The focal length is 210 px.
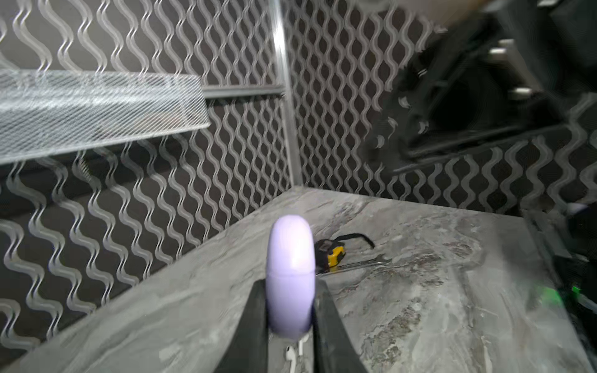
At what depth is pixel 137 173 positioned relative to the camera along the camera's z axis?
511mm

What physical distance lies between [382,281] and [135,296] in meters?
0.518

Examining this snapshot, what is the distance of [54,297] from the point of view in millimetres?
410

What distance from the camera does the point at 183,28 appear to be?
579 mm

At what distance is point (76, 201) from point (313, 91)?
0.745m

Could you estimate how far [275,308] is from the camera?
0.077 meters

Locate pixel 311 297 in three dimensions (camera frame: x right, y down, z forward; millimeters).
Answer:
(7, 44, 79)

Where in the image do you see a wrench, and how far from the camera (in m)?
(364, 263), 0.446 m

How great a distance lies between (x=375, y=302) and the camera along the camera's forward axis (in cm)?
35.9

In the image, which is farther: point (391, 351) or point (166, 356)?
point (166, 356)

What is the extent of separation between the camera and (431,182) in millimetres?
659

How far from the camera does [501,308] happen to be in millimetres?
321

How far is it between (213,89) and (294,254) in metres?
0.646

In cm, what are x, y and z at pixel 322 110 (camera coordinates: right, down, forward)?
(11.5, -23.7, 81.9)

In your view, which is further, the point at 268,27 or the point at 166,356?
the point at 268,27

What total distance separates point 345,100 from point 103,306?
2.734 feet

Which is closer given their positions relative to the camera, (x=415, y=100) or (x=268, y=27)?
(x=415, y=100)

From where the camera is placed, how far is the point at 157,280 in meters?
0.487
